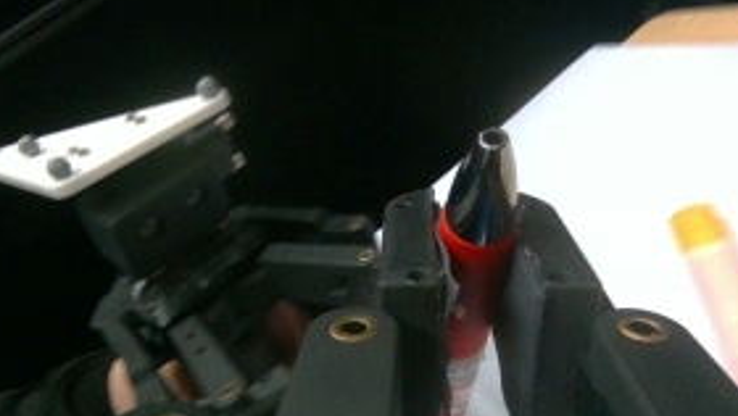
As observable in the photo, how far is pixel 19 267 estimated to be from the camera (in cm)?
96.5

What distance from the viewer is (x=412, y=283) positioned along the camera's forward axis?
0.245 feet

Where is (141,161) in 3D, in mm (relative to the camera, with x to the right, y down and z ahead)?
(-78, -16, 202)

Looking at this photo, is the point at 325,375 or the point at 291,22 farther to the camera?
the point at 291,22

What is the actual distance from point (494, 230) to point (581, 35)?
1.31 m

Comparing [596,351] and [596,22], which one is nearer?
[596,351]

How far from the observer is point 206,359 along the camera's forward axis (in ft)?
0.59

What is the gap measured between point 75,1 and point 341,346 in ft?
3.40

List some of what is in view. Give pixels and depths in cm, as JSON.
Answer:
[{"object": "red pen", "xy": [470, 290], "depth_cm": 9.4}]

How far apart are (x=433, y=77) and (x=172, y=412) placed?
1.11 metres

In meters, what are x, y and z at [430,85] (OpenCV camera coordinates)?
(0.124, -0.241, 1.125)

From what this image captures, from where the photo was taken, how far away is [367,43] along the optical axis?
1.06m

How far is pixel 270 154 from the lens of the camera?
1.03m

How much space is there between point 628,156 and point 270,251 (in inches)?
12.43

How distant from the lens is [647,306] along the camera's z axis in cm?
30.7

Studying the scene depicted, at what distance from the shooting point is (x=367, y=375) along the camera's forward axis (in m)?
0.06

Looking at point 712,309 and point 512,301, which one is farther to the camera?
point 712,309

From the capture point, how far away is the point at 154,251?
0.20 meters
